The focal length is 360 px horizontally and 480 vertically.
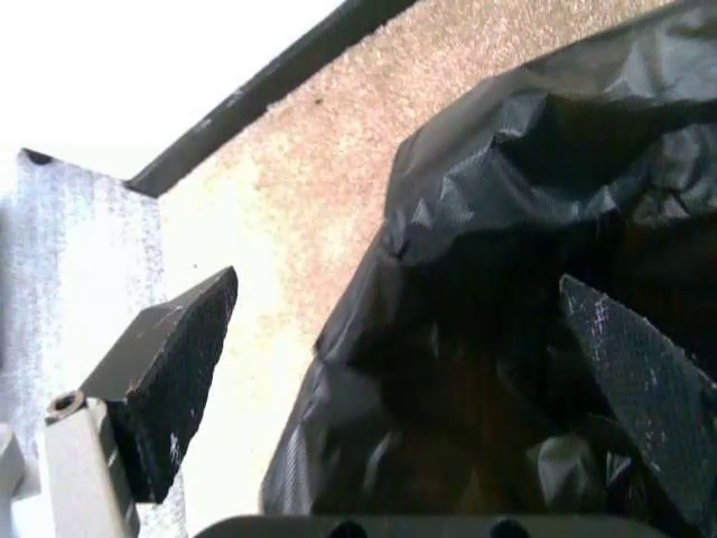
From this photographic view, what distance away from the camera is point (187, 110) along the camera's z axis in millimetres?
489

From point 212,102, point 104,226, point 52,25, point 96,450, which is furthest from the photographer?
point 104,226

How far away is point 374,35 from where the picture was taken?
1.453 ft

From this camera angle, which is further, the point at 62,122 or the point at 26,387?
the point at 26,387

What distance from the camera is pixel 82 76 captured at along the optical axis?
1.320 feet

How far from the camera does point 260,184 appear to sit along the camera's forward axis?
1.698ft

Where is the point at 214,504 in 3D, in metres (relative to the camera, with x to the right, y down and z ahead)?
(-0.204, 0.256, 0.521)

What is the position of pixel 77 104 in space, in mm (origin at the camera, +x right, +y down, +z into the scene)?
(-336, -150, 434)

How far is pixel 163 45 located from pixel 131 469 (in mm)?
421

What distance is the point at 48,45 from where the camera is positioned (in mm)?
362

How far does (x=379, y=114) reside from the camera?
436 millimetres

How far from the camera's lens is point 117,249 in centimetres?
68.7

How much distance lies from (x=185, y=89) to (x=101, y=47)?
0.095 metres

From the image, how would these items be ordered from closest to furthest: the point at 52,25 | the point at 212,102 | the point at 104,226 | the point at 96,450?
the point at 96,450 < the point at 52,25 < the point at 212,102 < the point at 104,226

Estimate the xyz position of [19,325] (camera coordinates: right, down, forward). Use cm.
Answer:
(-79.3, 9.9, 84.6)

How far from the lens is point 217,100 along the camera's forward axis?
1.597ft

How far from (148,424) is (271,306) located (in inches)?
16.90

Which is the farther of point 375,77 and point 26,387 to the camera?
point 26,387

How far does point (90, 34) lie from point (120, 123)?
0.421 ft

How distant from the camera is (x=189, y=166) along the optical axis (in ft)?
1.916

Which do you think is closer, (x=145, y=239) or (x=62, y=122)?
(x=62, y=122)

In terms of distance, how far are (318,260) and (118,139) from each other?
316 mm

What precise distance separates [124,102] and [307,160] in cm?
23.3
